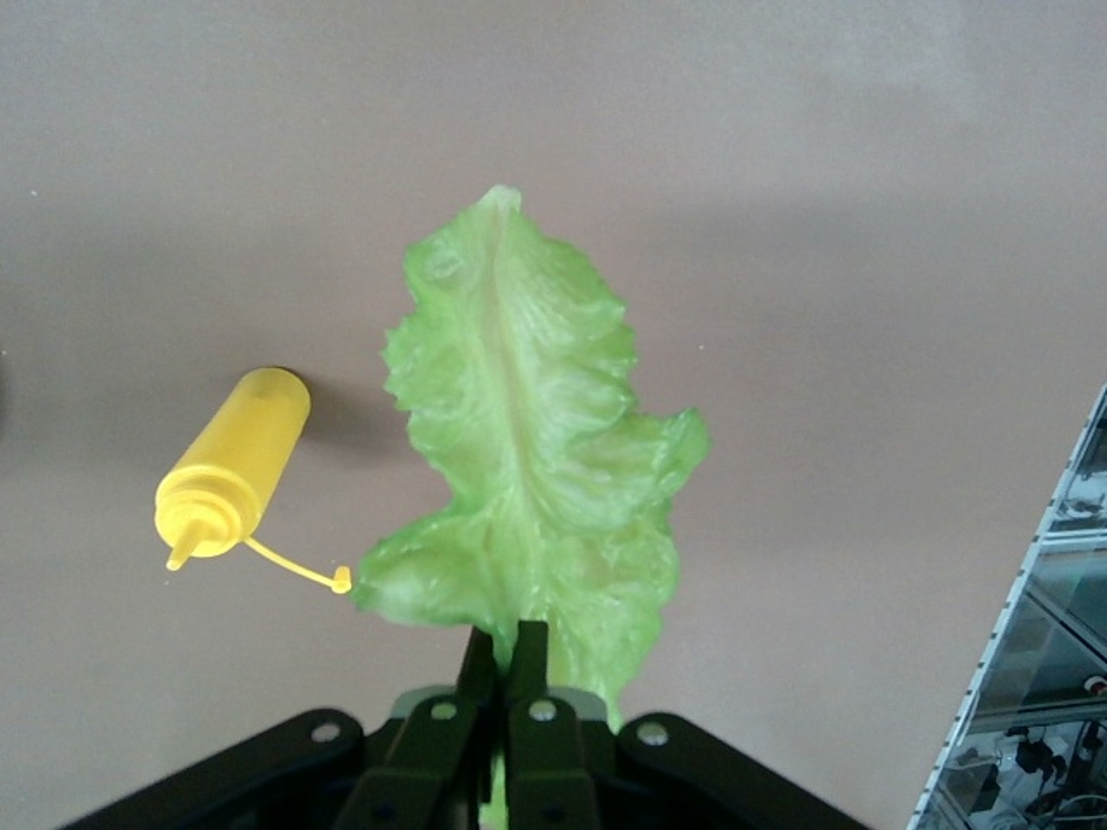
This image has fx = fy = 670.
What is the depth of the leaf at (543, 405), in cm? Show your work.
True size ≈ 8.4 cm
Endpoints: (490, 632), (580, 252)
Size in the image = sqrt((580 - 490)^2 + (632 - 252)^2) = 391 px
Distance = focal length * true size / size in the image = 670 * 8.4 / 391 = 14.4 cm
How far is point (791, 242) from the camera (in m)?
0.45
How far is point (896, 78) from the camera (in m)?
0.41
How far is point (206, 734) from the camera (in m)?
0.57
